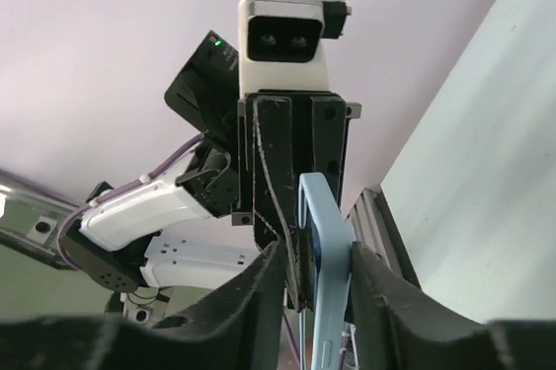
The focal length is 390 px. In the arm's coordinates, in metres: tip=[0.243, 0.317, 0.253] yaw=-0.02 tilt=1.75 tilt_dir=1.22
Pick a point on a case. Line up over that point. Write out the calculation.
Case: pixel (335, 289)
Where the gripper would land: right of the image
Gap right in the image ≈ -0.007 m
Gap up in the image ≈ -0.011 m
Image right, in the arm's axes = (cos(yaw), sin(yaw)) = (cos(-0.02), sin(-0.02)) = (1.000, -0.020)
Image up, in the arm's axes = (-sin(yaw), cos(yaw)) = (0.020, 1.000)
Move = gap right × image right + gap up × image up = -0.007 × (1.000, -0.020) + (-0.011) × (0.020, 1.000) = (-0.007, -0.011) m
Target = tip + move = (0.243, 0.317) + (-0.007, -0.011) = (0.236, 0.306) m
Length of the move = √((-0.007)² + (-0.011)²) = 0.013 m
Already lined up (within 0.02 m)? 0.013 < 0.02, so yes
